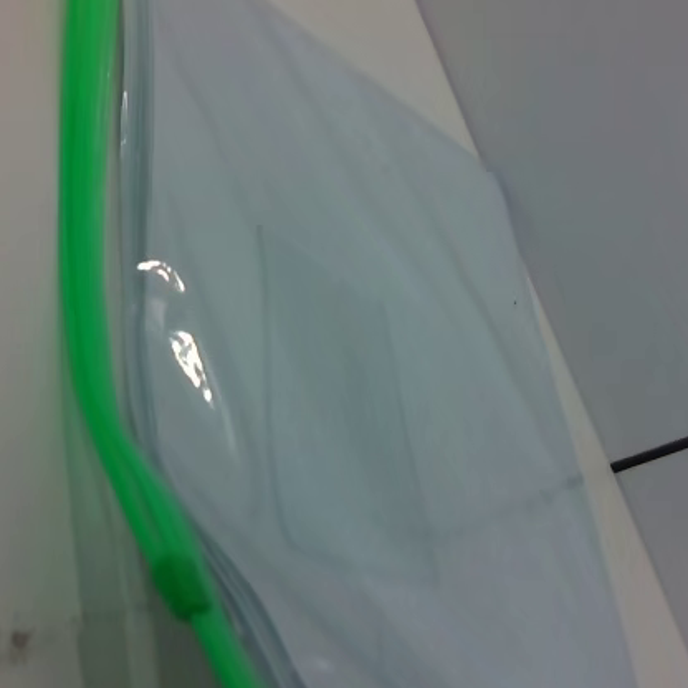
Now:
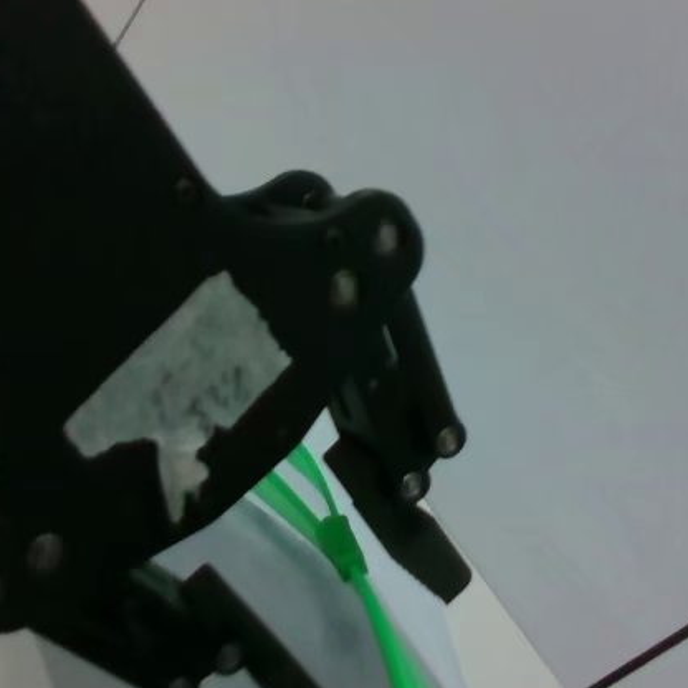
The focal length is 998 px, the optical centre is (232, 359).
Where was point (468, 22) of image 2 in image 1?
out of view
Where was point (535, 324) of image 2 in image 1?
out of view
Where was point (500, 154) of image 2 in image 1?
out of view
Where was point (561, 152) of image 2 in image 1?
out of view
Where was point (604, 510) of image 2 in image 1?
out of view
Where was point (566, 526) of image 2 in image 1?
[666, 294]
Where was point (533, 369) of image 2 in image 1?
[687, 124]
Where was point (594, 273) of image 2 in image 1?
out of view
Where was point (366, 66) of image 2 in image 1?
out of view
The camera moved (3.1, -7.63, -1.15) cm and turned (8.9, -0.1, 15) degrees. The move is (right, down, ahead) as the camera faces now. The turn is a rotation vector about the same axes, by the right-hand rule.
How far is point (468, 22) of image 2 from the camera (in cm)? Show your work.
In image 1: out of view, so can't triangulate
Estimated depth ≈ 42.2 cm
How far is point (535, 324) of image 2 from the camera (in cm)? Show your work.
In image 1: out of view, so can't triangulate
Estimated depth ≈ 41.0 cm
